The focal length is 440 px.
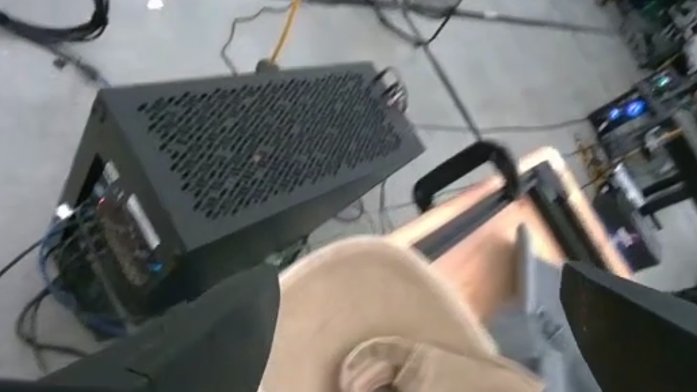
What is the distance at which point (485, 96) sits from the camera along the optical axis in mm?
2814

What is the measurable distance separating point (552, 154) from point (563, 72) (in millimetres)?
3829

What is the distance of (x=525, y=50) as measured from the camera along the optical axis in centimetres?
366.3

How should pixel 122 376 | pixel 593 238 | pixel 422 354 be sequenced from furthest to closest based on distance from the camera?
pixel 593 238, pixel 422 354, pixel 122 376

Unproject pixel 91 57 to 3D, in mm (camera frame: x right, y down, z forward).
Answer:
(-743, -401, 1309)

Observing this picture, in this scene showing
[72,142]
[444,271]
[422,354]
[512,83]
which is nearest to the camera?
[422,354]

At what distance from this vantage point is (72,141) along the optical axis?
44.70 inches

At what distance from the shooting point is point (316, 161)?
2.463ft

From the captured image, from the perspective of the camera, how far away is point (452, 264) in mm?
399

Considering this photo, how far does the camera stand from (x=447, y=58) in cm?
273.1

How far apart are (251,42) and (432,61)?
1.230 m

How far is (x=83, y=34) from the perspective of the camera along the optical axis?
1283mm

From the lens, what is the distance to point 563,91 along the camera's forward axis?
377.7cm

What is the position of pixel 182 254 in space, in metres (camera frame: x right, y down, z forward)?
(-0.209, 0.074, 0.563)

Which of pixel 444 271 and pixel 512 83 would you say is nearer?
pixel 444 271

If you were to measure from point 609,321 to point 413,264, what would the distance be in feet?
0.628

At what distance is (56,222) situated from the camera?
0.757 meters

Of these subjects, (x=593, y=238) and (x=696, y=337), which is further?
(x=593, y=238)

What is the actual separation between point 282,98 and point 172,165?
0.251 meters

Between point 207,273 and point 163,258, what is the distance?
0.265ft

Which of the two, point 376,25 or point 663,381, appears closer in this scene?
point 663,381

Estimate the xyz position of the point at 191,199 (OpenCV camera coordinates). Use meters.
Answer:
(-0.206, 0.005, 0.589)

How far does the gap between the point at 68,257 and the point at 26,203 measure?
32.2 centimetres
